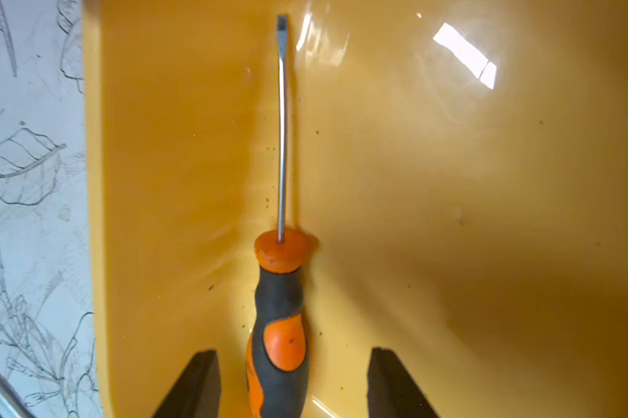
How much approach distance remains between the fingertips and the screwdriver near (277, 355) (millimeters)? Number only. 34
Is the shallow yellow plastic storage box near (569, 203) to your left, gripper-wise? no
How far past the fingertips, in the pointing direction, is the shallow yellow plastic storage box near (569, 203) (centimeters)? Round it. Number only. 3
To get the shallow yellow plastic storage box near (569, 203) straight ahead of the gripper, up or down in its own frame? up
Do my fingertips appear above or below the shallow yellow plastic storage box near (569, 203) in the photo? below
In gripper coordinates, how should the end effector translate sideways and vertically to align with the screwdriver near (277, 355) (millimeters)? left by 7 / down by 37
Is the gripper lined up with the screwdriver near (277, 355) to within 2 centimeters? no
